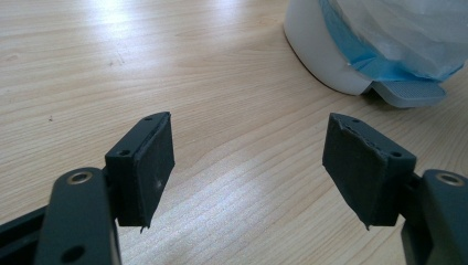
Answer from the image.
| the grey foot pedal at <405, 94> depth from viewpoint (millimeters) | 226 |
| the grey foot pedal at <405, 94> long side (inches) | 2.7 |
